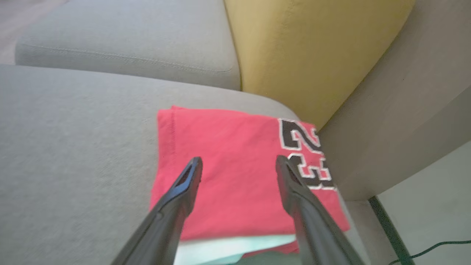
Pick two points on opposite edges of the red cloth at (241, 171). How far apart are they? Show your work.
Actual size ≈ 13.7 cm
Opposite edges: (238, 236), (245, 113)
Apparent size = √((245 - 238)² + (236 - 113)²) = 123 px
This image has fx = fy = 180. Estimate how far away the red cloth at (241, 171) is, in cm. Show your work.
Depth = focal length × actual size / apparent size = 180 × 13.7 / 123 = 20.0 cm
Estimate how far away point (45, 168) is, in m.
0.17
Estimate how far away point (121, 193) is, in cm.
18.0
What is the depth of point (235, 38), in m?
0.60
